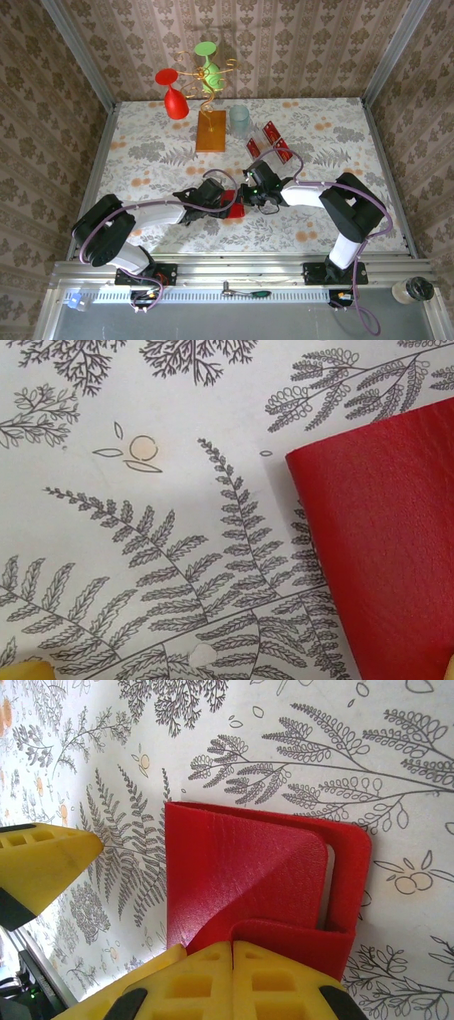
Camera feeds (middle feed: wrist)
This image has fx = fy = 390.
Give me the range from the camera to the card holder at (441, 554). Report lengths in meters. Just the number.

0.092

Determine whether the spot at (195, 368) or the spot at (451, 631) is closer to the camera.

spot at (451, 631)

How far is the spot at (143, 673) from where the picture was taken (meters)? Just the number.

0.101

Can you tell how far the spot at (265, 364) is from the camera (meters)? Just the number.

0.113

